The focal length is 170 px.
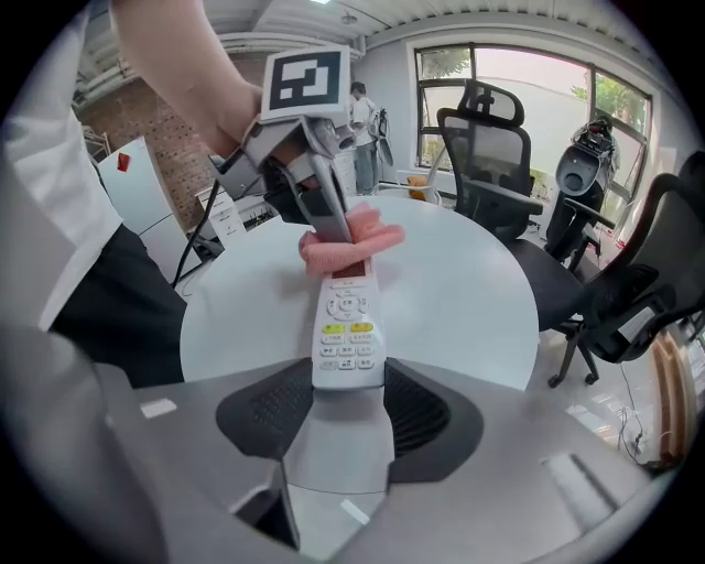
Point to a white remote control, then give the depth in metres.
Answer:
[349, 327], 0.119 metres

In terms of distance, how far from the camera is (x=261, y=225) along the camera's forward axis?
349mm

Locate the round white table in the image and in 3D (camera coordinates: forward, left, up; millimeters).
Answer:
(462, 280), at (167, -125, -2)

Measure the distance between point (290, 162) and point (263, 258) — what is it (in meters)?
0.167

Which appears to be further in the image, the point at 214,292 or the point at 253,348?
the point at 214,292

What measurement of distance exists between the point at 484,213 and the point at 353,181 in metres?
2.621

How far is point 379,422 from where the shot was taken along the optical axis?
8.5cm

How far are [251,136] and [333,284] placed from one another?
0.469 ft

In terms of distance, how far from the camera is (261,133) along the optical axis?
95mm

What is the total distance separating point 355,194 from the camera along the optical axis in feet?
8.735

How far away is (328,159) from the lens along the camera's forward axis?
14.3 cm

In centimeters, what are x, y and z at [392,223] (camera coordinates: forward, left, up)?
(28.1, -7.3, 9.8)

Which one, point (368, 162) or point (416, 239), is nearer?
point (416, 239)

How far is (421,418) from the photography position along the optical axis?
2.61 inches

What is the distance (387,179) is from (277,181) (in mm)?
3463

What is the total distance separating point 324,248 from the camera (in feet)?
0.520

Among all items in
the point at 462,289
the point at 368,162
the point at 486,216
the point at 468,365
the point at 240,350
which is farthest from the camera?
the point at 368,162

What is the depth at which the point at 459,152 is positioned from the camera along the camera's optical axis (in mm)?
504

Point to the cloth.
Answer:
(349,249)

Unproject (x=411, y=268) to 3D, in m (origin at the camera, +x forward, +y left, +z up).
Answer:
(0.191, -0.072, 0.012)
